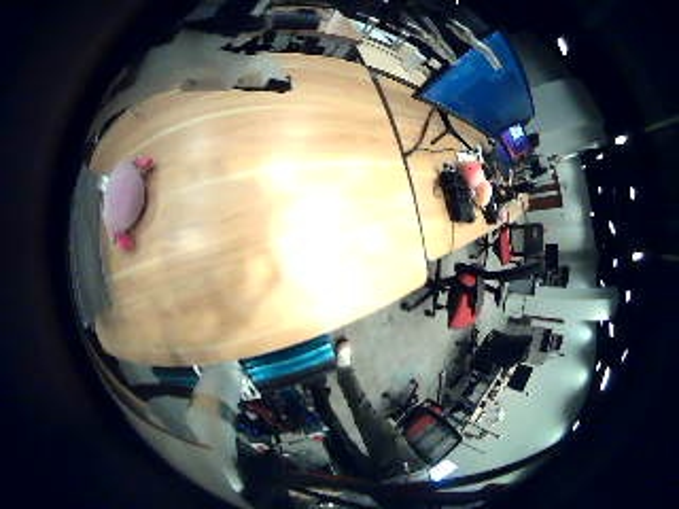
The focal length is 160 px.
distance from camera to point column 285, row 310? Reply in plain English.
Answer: Estimated at 251 millimetres.
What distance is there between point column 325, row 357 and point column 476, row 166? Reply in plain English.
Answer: I get 839 millimetres.
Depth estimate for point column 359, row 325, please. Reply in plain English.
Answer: Point column 359, row 325 sits about 1057 millimetres away.
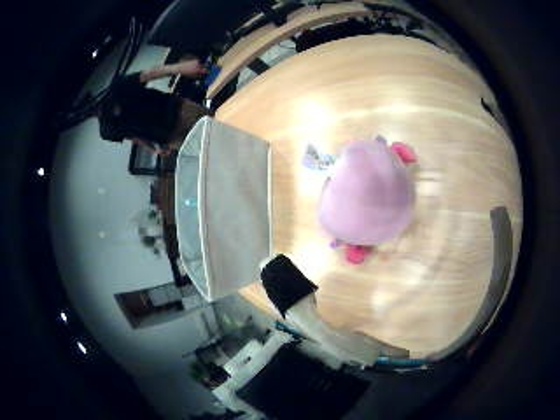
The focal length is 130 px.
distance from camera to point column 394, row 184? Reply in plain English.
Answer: Estimated at 93 millimetres.
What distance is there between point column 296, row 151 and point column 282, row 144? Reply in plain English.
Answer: I get 43 millimetres.
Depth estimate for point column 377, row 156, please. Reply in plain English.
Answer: Point column 377, row 156 sits about 101 millimetres away.
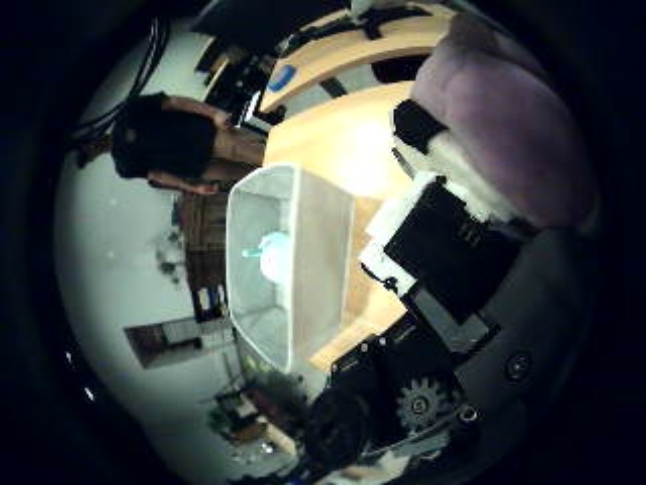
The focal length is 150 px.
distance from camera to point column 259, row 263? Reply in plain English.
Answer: Estimated at 387 millimetres.
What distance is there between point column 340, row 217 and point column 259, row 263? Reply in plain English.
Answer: I get 253 millimetres.
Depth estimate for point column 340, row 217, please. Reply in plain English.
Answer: Point column 340, row 217 sits about 269 millimetres away.
